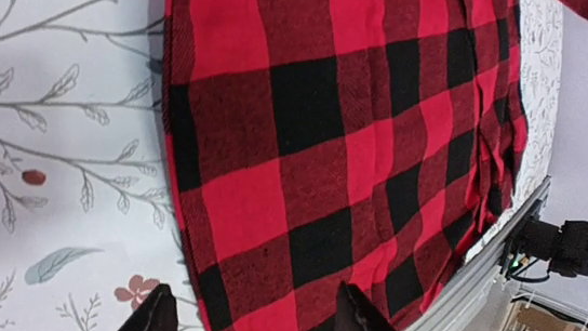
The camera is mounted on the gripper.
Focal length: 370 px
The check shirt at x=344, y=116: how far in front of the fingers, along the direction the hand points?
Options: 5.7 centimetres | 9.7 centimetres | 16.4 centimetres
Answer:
9.7 centimetres
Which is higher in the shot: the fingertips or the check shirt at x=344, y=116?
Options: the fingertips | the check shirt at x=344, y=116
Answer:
the check shirt at x=344, y=116
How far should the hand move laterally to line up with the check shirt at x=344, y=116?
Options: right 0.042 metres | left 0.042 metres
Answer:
right 0.042 metres
